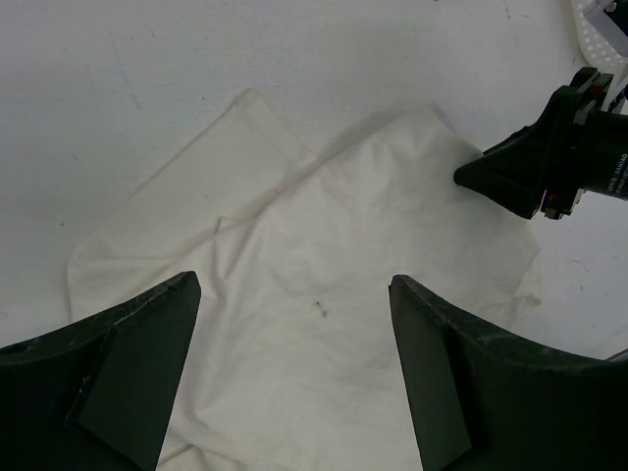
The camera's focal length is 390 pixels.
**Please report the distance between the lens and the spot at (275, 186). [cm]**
35.2 cm.

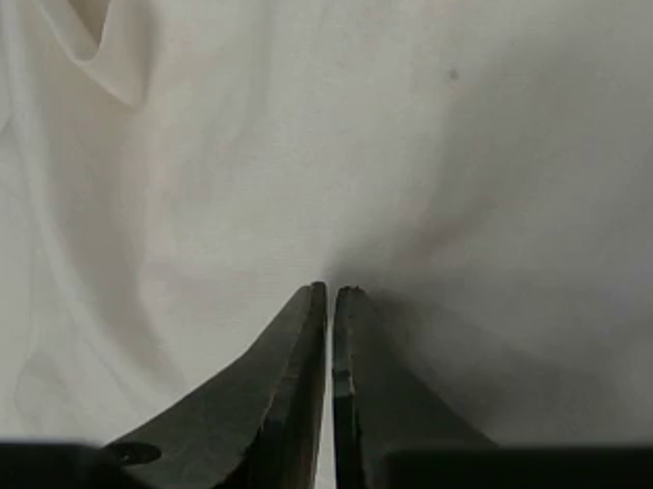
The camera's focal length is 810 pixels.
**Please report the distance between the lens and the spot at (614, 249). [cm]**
11.4 cm.

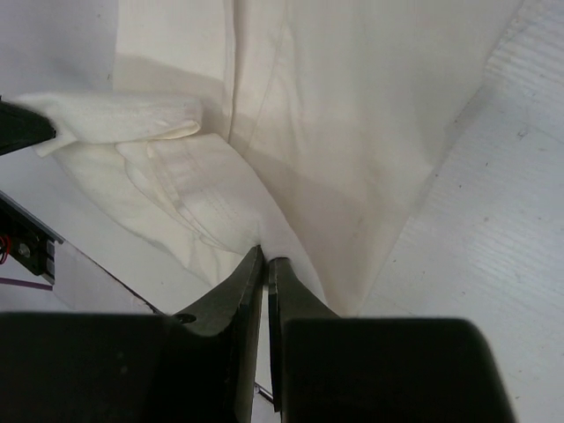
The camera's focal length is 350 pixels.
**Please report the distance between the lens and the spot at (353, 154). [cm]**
20.8 cm.

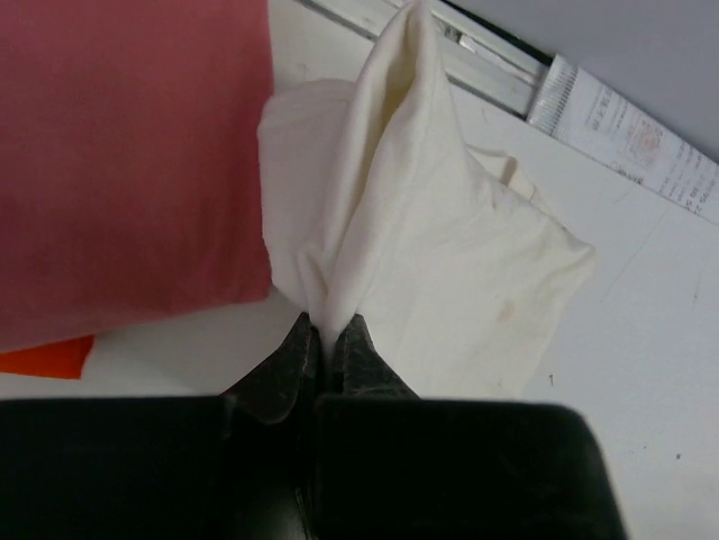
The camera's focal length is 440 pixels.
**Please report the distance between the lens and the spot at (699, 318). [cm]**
40.6 cm.

